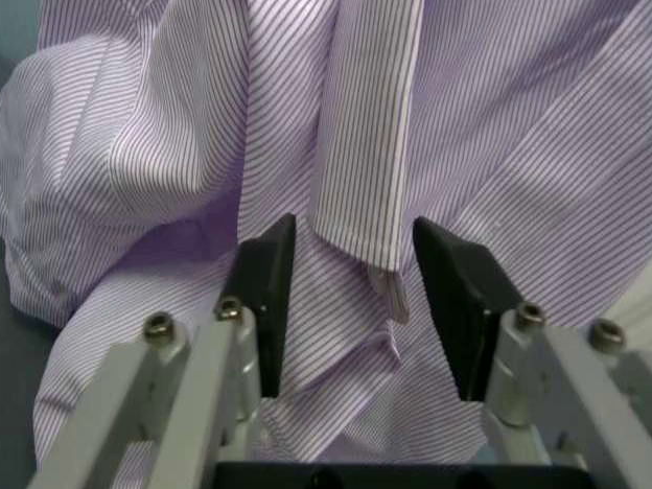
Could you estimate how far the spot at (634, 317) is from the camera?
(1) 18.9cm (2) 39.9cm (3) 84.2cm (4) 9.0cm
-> (3) 84.2cm
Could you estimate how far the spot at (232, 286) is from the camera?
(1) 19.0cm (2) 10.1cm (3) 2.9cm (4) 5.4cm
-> (2) 10.1cm
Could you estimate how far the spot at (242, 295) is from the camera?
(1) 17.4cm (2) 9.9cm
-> (2) 9.9cm
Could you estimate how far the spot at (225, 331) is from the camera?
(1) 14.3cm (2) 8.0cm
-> (2) 8.0cm
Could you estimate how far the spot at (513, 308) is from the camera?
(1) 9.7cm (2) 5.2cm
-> (1) 9.7cm
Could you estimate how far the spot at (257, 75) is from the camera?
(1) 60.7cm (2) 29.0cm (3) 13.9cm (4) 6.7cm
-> (3) 13.9cm
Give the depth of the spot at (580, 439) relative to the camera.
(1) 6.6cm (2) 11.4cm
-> (1) 6.6cm
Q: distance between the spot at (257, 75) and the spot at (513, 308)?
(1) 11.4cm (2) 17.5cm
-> (1) 11.4cm
